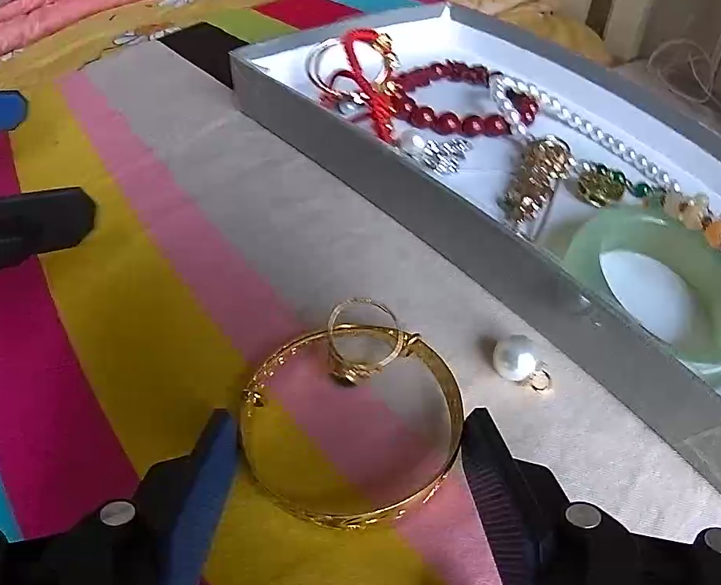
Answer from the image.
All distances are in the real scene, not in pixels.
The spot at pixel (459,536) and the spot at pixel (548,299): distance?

7.4 cm

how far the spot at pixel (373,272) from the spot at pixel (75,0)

117.0 cm

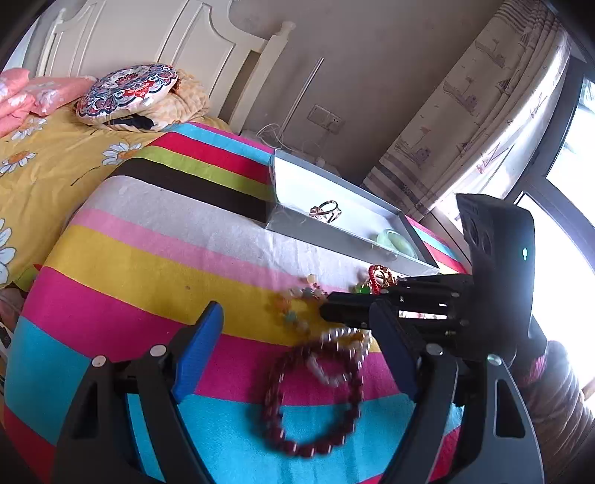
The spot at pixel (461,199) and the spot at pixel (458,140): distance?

87.9 cm

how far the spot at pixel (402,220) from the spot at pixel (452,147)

61.3 cm

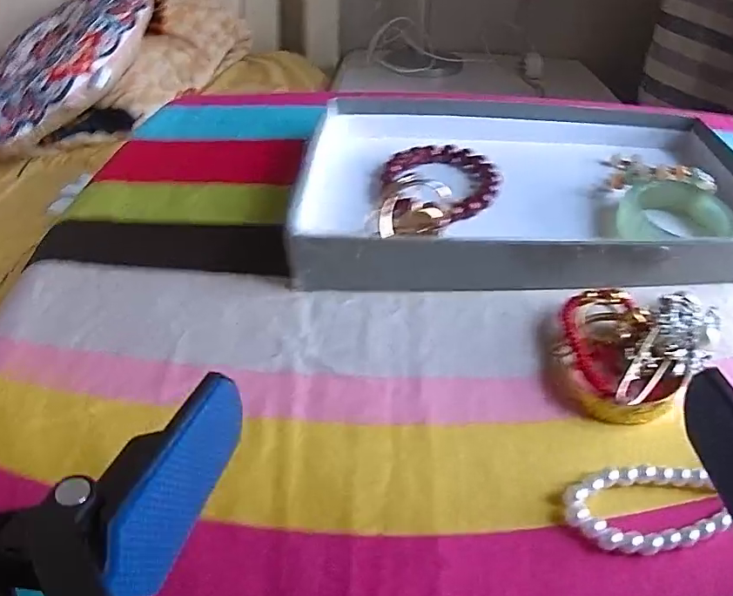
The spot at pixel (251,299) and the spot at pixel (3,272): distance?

44.8 cm

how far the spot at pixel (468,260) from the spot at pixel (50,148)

79.1 cm

